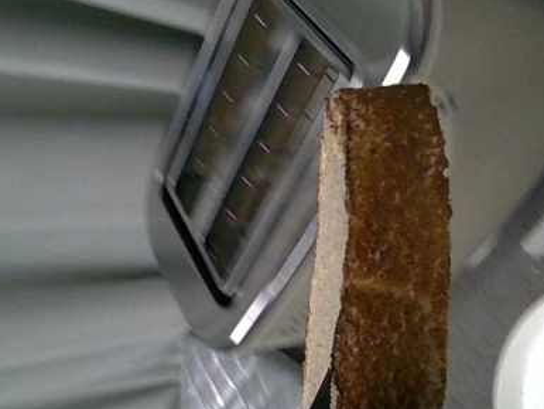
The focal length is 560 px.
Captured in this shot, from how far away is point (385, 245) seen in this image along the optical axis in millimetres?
75

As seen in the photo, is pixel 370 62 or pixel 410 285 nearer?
pixel 410 285

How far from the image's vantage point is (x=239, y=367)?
1.854 ft

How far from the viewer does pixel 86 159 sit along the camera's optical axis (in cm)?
43.3

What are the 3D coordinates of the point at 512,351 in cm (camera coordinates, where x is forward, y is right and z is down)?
(35.4, 15.7, 9.6)

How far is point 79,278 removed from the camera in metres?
0.559

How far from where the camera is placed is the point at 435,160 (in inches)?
3.14

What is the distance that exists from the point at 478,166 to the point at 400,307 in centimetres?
24.7

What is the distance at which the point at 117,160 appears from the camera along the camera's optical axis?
0.445m

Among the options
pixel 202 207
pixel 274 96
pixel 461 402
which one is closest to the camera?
pixel 274 96

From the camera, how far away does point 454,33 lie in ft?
0.769

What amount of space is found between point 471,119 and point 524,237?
14.1 cm

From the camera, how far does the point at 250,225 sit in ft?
1.001

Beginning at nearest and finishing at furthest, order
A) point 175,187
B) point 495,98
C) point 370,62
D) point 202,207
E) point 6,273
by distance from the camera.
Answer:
point 370,62
point 495,98
point 202,207
point 175,187
point 6,273

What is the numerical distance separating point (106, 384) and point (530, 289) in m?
0.490

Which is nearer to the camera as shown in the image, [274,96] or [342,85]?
[342,85]

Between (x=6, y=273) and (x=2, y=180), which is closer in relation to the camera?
(x=2, y=180)

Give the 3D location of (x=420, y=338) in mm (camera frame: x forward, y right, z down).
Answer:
(73, 20, 18)

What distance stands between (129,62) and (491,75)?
0.839 feet

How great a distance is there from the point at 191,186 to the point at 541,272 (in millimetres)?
234

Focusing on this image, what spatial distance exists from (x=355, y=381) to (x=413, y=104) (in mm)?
42

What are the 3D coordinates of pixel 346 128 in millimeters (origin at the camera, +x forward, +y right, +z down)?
(84, 11, -11)

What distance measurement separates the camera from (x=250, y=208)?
0.305 metres
